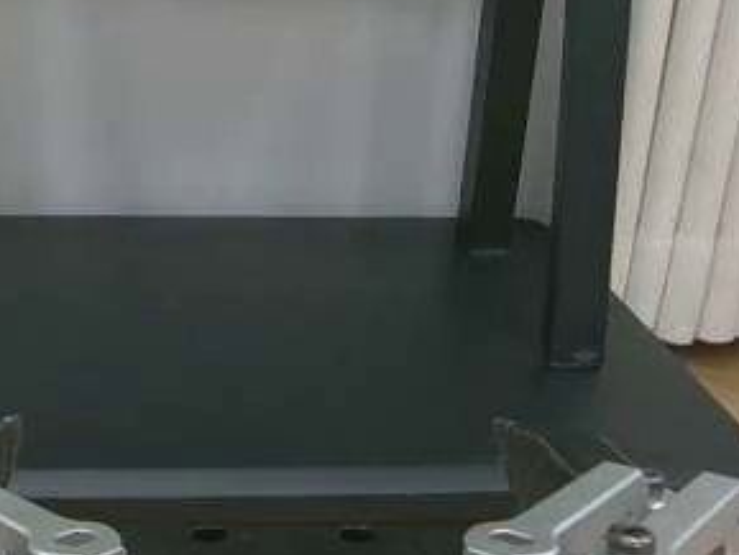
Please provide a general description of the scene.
A flat, dark platform fills the centre of the view, with two dark upright posts standing on its right side. Behind it is a plain grey backdrop, and pale, vertically folded material hangs at the right. Silvery metal parts of a gripper appear at the lower left and lower right corners.
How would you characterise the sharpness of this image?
Somewhat soft and blurry.
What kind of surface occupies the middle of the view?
It is a flat, smooth, dark surface with nothing lying on its open area.
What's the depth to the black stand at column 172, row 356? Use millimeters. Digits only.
728
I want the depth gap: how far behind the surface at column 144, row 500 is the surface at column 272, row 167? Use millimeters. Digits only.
410
